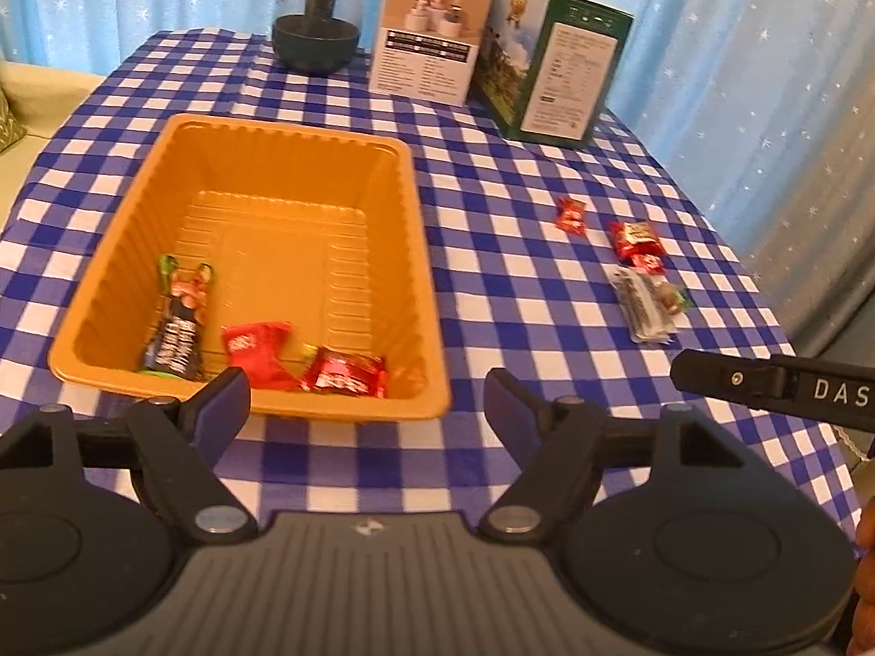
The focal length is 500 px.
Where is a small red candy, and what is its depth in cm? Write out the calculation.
Location: (331, 373)
Endpoints: (307, 368), (386, 375)
Apparent span = √((386 - 307)² + (375 - 368)²) = 79 px
True span ≈ 4.9 cm
Distance = focal length × true span / apparent span = 500 × 4.9 / 79 = 31.0 cm
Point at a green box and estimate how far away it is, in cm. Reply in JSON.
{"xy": [550, 52], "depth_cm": 53.0}
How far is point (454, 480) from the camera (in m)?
0.282
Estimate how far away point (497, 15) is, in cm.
61.4
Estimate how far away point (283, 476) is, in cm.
26.8
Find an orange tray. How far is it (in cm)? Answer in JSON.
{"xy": [305, 222], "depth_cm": 43.1}
